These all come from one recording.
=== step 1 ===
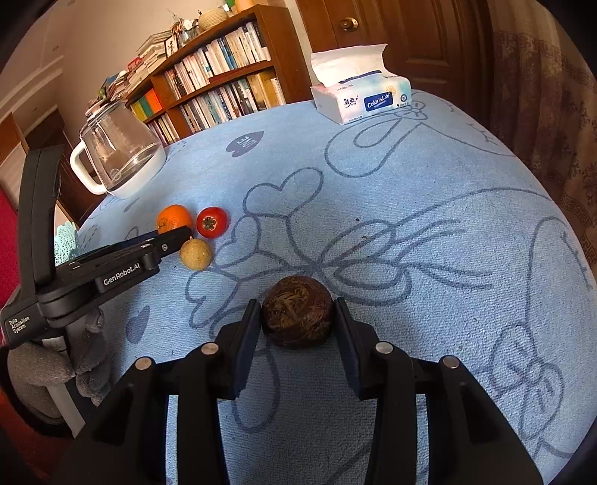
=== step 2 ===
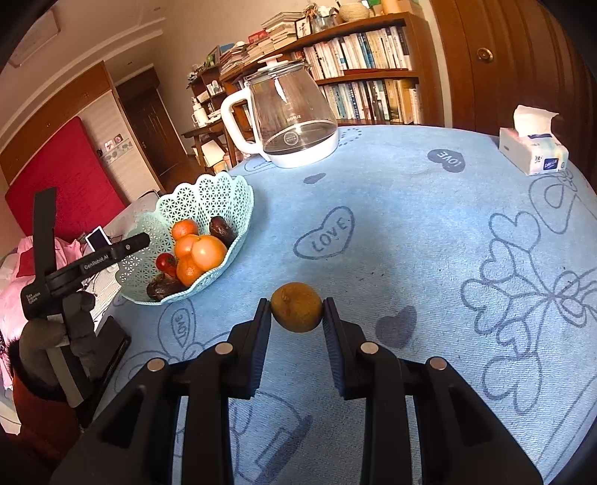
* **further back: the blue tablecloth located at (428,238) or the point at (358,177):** point at (358,177)
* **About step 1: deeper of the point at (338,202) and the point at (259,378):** point at (338,202)
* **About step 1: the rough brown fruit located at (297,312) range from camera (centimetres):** 10.8
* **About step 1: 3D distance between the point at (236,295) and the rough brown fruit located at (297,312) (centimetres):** 6.0
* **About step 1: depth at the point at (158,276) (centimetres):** 18.6
